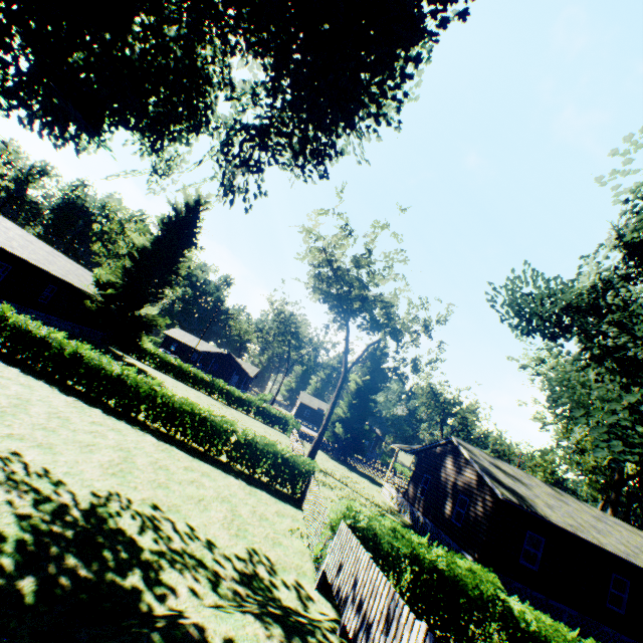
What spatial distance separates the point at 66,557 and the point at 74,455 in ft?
14.7

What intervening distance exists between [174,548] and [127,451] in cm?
531

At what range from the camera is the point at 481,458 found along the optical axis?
20453 millimetres

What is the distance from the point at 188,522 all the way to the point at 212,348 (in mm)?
68355

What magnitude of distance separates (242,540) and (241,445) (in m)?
6.61

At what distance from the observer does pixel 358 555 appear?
23.4 ft

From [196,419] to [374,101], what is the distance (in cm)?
1462

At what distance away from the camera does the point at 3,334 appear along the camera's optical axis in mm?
15430

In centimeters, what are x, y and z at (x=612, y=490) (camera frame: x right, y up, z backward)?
(2790, -1624, -3084)

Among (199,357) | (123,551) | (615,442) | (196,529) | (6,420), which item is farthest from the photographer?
(199,357)

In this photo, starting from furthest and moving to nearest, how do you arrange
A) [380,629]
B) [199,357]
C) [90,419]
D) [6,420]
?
[199,357], [90,419], [6,420], [380,629]

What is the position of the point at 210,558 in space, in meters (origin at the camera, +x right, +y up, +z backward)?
(-2.66, -5.67, -7.71)

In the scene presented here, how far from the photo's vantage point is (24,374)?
14.0 meters

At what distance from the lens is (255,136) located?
35.6 feet

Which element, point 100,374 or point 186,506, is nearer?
point 186,506

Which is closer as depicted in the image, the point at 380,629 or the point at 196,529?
the point at 380,629

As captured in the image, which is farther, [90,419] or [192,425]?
[192,425]

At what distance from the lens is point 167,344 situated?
69.3 m

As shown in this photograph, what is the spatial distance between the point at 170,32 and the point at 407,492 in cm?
3076

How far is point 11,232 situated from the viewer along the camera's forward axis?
25.1m

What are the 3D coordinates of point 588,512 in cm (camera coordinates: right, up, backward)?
(1690, -1213, -2038)

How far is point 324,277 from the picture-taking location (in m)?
32.9

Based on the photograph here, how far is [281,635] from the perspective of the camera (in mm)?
5805
